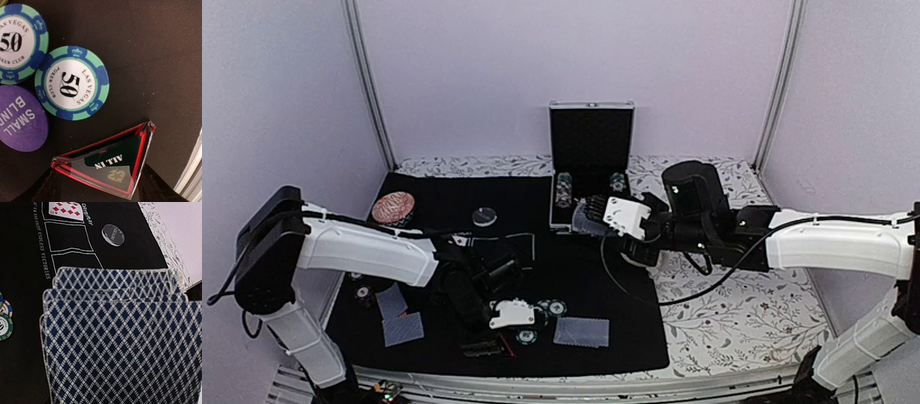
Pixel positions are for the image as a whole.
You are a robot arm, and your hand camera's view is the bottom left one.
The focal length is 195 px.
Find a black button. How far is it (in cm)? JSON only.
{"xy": [113, 234], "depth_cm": 45.7}
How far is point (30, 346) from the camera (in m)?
0.247
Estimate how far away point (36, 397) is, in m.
0.217
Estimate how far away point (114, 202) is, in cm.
53.2
